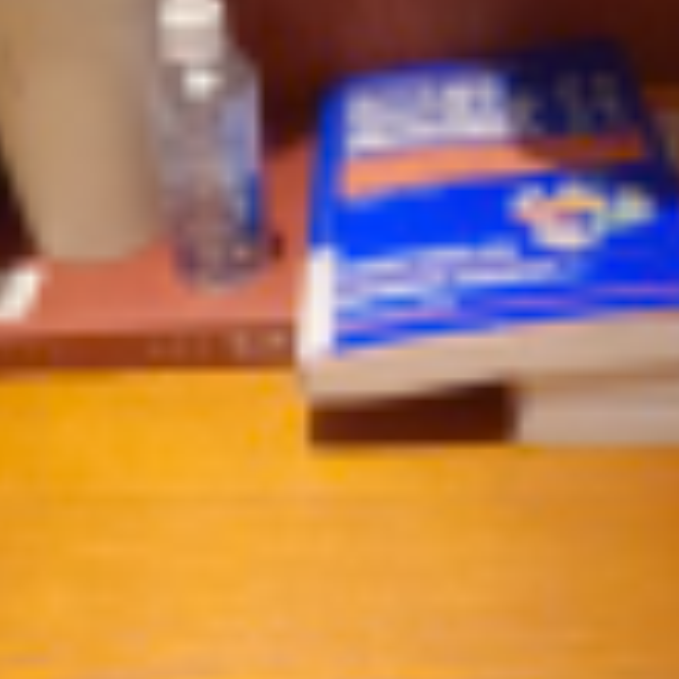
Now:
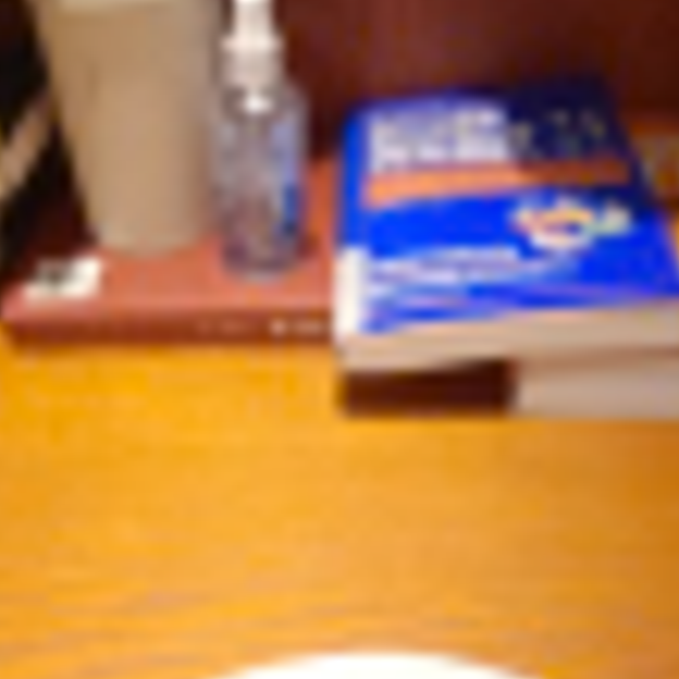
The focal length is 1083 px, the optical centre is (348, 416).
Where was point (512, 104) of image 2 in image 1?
[510, 75]
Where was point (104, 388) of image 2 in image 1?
[43, 422]
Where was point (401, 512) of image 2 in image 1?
[379, 570]
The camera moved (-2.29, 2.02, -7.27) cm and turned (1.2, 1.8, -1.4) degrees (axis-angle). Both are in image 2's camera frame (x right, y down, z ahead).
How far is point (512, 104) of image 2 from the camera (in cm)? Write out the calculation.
In image 1: (510, 75)
Lens distortion: too large to triangulate
Depth by eye ≈ 56.9 cm
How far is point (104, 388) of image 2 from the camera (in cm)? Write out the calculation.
In image 1: (43, 422)
Lens distortion: too large to triangulate
Depth by eye ≈ 48.7 cm
